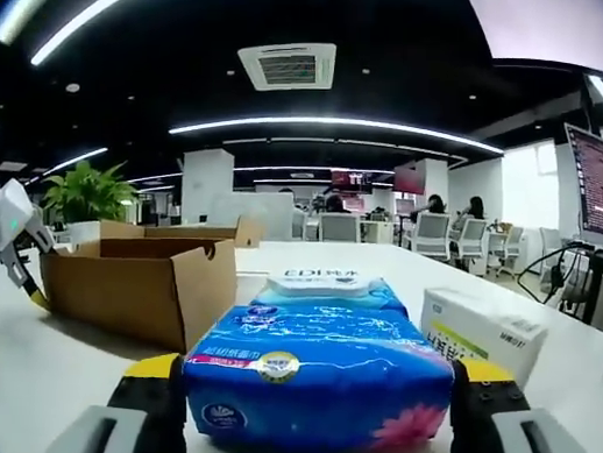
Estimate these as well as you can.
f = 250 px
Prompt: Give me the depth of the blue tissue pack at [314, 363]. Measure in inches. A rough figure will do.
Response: The camera is 4 in from the blue tissue pack at [314, 363].

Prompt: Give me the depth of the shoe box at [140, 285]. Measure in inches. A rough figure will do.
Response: The camera is 7 in from the shoe box at [140, 285].

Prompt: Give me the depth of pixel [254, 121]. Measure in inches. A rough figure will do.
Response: The camera is 152 in from pixel [254, 121].

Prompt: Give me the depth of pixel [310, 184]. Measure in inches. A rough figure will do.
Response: The camera is 193 in from pixel [310, 184].

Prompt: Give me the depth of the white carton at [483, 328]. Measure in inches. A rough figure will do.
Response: The camera is 5 in from the white carton at [483, 328].

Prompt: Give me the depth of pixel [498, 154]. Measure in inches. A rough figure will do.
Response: The camera is 145 in from pixel [498, 154].

